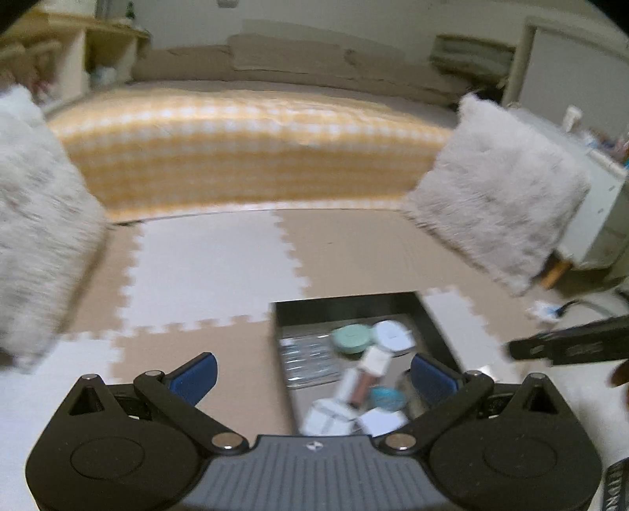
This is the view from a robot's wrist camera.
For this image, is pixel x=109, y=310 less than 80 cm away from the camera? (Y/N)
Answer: Y.
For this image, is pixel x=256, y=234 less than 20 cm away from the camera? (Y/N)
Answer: N.
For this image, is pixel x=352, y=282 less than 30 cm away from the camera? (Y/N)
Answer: N.
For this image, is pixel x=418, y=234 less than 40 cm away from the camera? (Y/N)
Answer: N.
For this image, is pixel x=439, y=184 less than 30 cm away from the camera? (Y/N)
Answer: N.
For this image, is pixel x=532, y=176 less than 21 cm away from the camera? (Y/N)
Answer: N.
